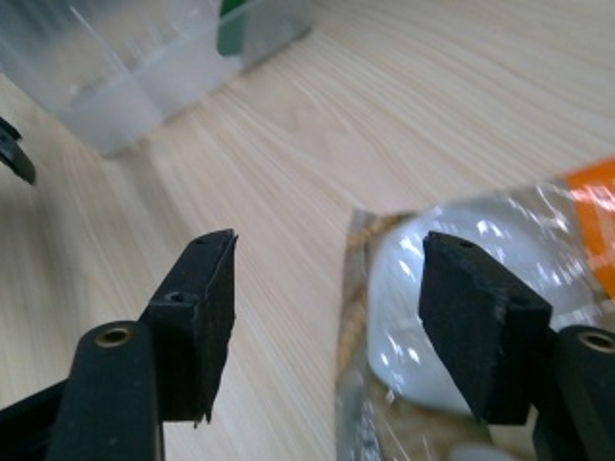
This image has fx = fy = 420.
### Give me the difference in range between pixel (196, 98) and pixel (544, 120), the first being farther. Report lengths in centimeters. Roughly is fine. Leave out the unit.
8

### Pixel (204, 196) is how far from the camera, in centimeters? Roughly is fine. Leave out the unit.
27

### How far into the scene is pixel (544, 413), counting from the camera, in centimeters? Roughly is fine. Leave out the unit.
7

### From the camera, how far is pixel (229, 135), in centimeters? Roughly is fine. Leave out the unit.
30

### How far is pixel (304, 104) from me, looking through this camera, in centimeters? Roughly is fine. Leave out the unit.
31

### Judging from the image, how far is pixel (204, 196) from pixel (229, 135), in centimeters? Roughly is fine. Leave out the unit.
6

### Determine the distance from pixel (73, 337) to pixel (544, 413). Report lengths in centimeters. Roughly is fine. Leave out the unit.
24

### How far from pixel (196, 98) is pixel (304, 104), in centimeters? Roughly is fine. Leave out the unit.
9

